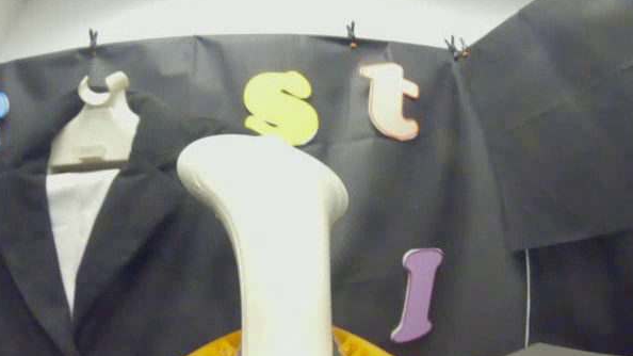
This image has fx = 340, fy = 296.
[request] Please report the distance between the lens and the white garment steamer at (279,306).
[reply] ~4.3in
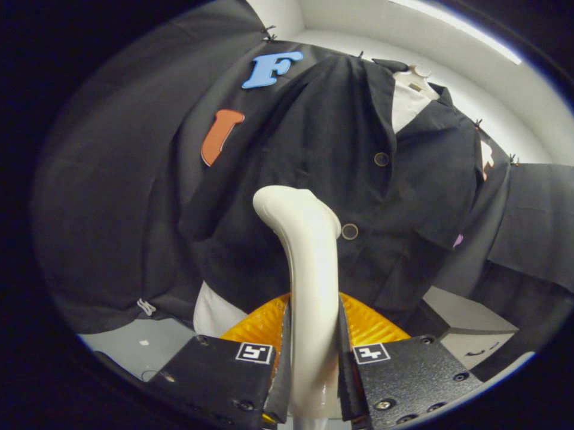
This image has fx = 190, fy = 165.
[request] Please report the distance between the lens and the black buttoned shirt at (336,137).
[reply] ~9.5in
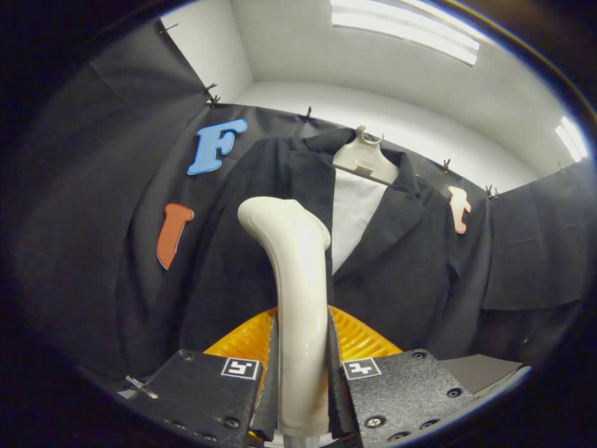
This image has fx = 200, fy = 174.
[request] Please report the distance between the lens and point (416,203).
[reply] ~10.5in
